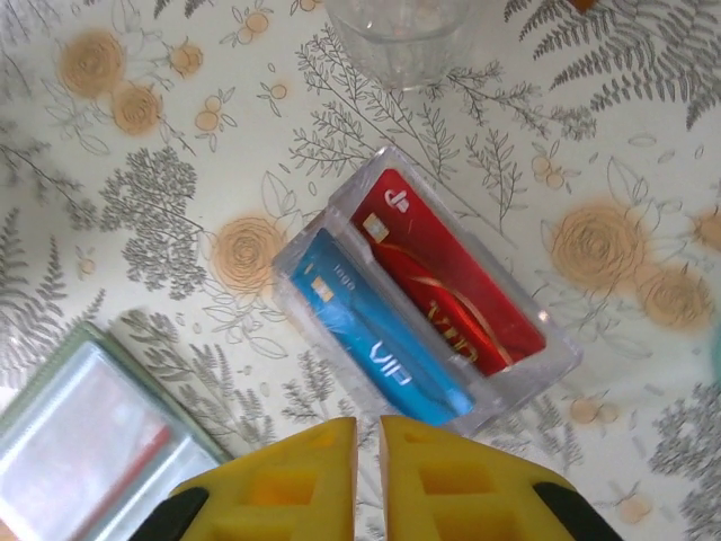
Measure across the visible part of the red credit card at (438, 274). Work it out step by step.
Actual span ≈ 8.5 cm
Edge pixels: (368, 194), (515, 362)
Span in the image = sqrt((515 - 368)^2 + (362 - 194)^2) = 223 px
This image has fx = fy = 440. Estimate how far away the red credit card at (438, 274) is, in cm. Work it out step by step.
Depth = focal length * actual span / span in the image = 440 * 8.5 / 223 = 16.8 cm
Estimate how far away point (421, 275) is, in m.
0.175
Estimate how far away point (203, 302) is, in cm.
22.9
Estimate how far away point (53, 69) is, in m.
0.251
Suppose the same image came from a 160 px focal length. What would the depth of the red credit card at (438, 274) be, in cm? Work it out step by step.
Depth = focal length * actual span / span in the image = 160 * 8.5 / 223 = 6.1 cm
